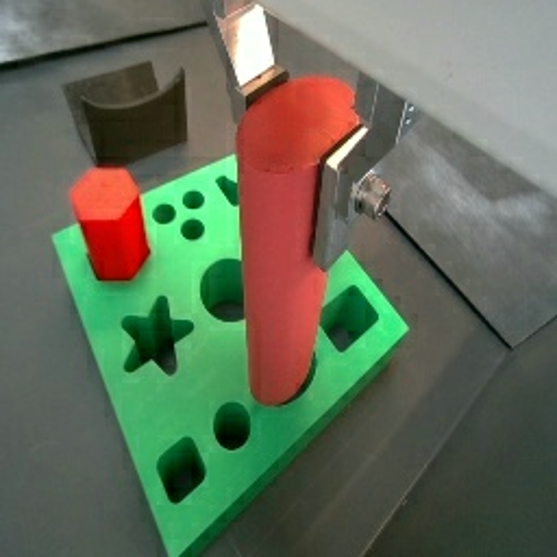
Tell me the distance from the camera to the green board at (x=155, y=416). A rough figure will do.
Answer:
roughly 24 centimetres
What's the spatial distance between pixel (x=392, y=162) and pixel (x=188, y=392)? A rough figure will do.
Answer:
roughly 35 centimetres
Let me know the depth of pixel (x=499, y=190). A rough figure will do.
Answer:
roughly 38 centimetres
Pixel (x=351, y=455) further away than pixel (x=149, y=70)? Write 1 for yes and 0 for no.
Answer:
0
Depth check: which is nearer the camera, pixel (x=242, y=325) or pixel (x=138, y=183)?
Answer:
pixel (x=242, y=325)
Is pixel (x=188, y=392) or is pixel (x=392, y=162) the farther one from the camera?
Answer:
pixel (x=392, y=162)
